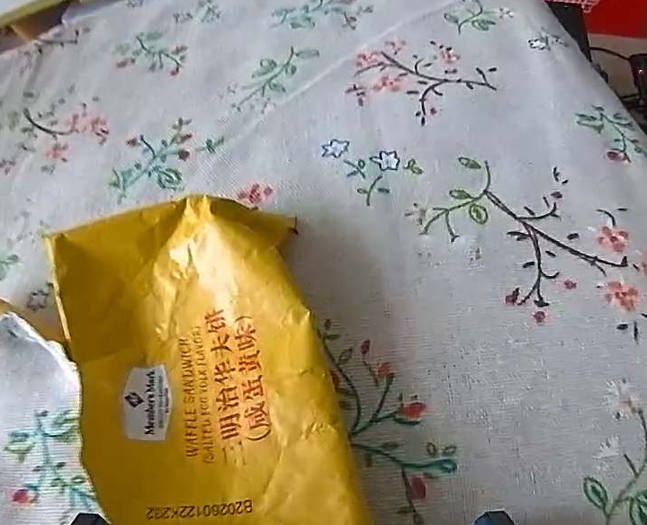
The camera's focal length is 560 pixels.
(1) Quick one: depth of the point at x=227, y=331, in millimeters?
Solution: 136 mm
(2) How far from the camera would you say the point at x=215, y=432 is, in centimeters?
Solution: 12.3 cm
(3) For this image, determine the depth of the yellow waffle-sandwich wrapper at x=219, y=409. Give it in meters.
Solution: 0.127 m
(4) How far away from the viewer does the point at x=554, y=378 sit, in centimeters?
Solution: 13.0 cm
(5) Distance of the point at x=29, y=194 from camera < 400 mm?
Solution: yes
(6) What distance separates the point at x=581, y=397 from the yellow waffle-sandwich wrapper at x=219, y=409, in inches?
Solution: 3.6 in
